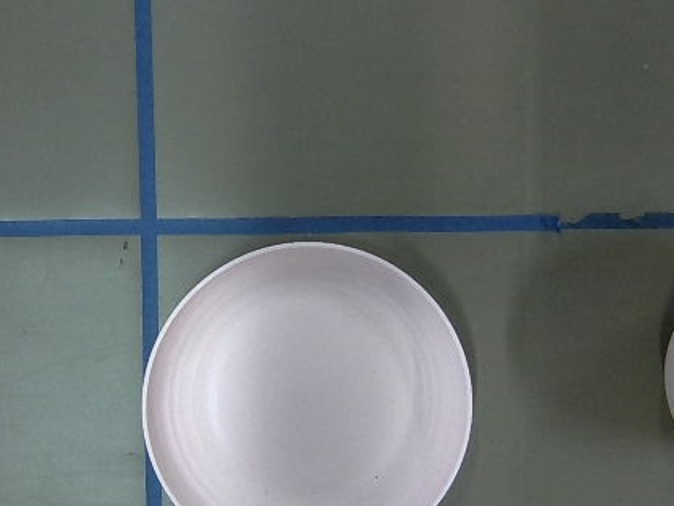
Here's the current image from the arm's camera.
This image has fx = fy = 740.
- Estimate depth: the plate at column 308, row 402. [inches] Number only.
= 18.5
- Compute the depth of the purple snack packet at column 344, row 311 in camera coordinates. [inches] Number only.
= purple snack packet not visible
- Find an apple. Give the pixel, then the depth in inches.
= no apple in this image
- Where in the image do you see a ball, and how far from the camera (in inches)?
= not found
